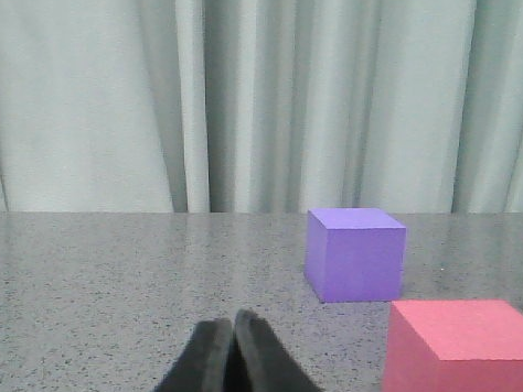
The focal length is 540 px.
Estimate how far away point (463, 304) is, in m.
0.275
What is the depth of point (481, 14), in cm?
65.0
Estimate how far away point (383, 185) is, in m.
0.696
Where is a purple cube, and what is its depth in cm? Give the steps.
Location: (355, 246)
Edge pixels: (306, 254), (403, 254)
Apparent size = 403 - 306 = 97 px
Actual size: about 7.8 cm
Depth = focal length * actual size / apparent size = 540 * 7.8 / 97 = 43.4 cm
